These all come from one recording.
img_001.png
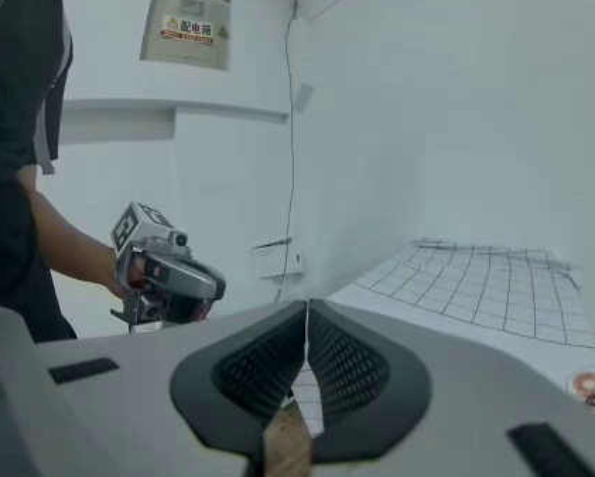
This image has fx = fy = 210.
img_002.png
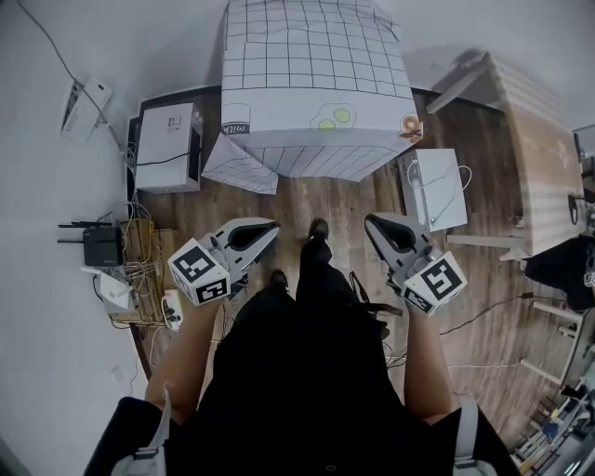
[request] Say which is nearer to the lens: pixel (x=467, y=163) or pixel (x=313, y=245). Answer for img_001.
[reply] pixel (x=467, y=163)
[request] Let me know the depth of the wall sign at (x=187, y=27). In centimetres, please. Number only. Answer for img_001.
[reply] 76.2
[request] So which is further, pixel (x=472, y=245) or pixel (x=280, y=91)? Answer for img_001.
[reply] pixel (x=280, y=91)
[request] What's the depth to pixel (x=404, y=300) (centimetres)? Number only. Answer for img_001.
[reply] 50.7
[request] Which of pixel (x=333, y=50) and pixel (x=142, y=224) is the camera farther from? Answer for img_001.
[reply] pixel (x=333, y=50)
